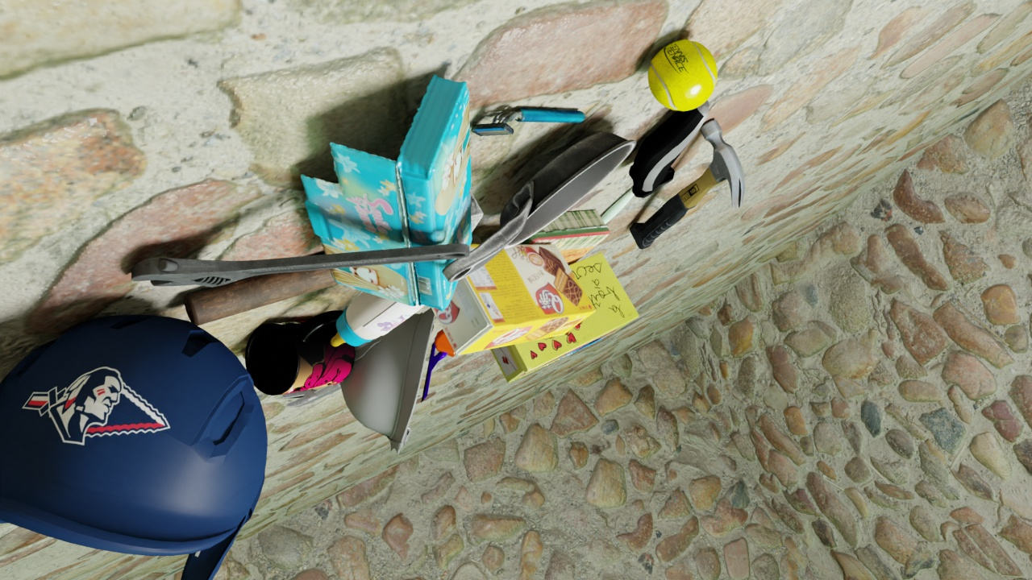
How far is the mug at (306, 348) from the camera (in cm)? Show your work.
Opposite edges: (245, 367), (354, 348)
Real size across the line of sight: about 13.1 cm
Apparent size = sqrt((354 - 245)^2 + (367 - 348)^2) = 111 px
Focal length: about 740 px
Distance = focal length * real size / apparent size = 740 * 13.1 / 111 = 87.3 cm
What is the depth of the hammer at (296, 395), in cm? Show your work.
Opposite edges: (236, 356), (335, 389)
Real size across the line of sight: about 14.6 cm
Apparent size = sqrt((335 - 236)^2 + (389 - 356)^2) = 104 px
Distance = focal length * real size / apparent size = 740 * 14.6 / 104 = 103.9 cm
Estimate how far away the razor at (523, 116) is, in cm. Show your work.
Opposite edges: (472, 125), (585, 119)
Real size across the line of sight: about 10.6 cm
Apparent size = sqrt((585 - 472)^2 + (125 - 119)^2) = 113 px
Distance = focal length * real size / apparent size = 740 * 10.6 / 113 = 69.4 cm
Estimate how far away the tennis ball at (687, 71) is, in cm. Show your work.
Opposite edges: (683, 39), (683, 112)
Real size across the line of sight: about 7.0 cm
Apparent size = 112 - 39 = 73 px
Distance = focal length * real size / apparent size = 740 * 7.0 / 73 = 71.0 cm
